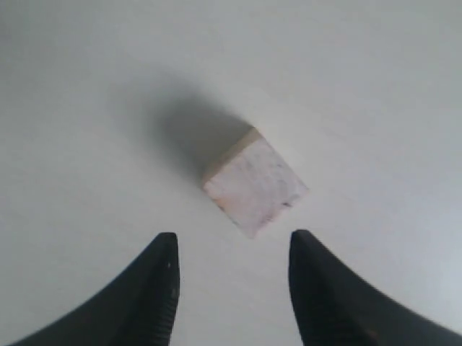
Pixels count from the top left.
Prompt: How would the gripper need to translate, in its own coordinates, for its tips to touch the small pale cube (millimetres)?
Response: 9 mm right; 2 mm up; 57 mm forward.

